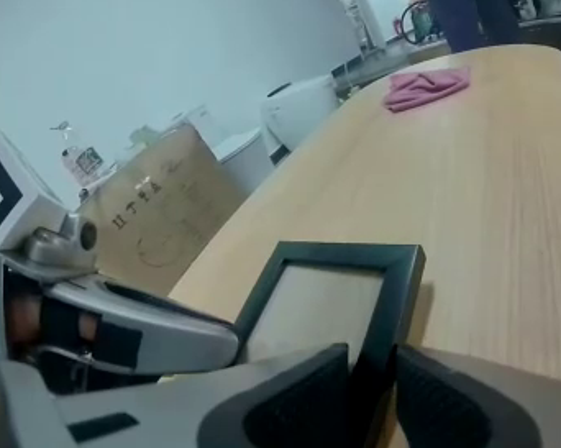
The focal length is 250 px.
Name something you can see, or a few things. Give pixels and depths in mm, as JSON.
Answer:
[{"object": "cloth", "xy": [425, 89], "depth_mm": 326}]

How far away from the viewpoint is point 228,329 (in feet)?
0.491

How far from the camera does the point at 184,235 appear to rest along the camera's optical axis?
2.924 ft

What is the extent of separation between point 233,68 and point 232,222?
186.7 centimetres

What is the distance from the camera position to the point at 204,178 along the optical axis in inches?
36.87

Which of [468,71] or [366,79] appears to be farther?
[366,79]

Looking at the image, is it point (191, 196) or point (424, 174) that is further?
point (191, 196)

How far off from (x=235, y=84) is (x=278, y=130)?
1.561 ft

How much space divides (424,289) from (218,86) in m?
1.969

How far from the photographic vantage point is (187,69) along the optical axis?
157.7 cm

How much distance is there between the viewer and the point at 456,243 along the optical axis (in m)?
0.124

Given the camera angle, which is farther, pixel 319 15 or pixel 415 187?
pixel 319 15

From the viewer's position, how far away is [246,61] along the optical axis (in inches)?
73.15

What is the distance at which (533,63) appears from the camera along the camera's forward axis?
0.225 m

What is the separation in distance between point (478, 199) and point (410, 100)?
27.4cm

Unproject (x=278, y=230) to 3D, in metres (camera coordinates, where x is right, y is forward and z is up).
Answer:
(-0.003, 0.272, -0.007)

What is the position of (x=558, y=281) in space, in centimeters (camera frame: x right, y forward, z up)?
(12.9, 6.7, -2.9)

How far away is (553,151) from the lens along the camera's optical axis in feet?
0.367
